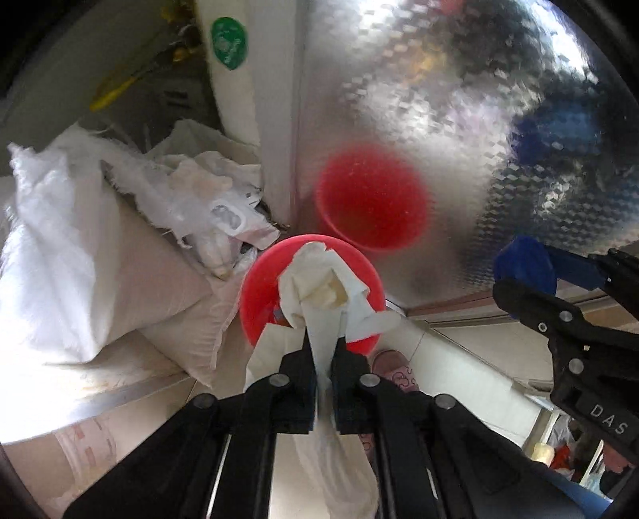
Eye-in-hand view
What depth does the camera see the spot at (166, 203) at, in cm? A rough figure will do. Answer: About 23 centimetres.
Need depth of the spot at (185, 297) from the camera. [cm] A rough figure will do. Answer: About 35 centimetres.
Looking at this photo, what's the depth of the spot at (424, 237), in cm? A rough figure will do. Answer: About 25 centimetres.
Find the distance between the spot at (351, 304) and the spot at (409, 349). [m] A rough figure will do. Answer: About 0.53 metres.
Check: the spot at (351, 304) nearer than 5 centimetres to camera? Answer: No.
